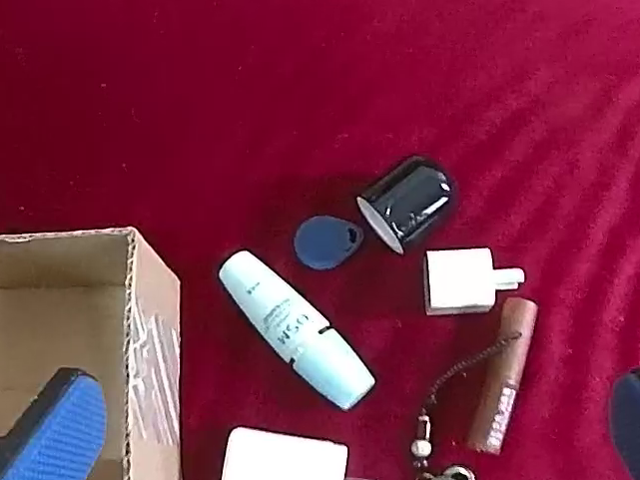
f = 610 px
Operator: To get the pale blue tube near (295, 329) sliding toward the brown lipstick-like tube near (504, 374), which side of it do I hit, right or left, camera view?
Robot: left
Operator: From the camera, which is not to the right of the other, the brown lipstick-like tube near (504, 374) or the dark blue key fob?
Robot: the dark blue key fob
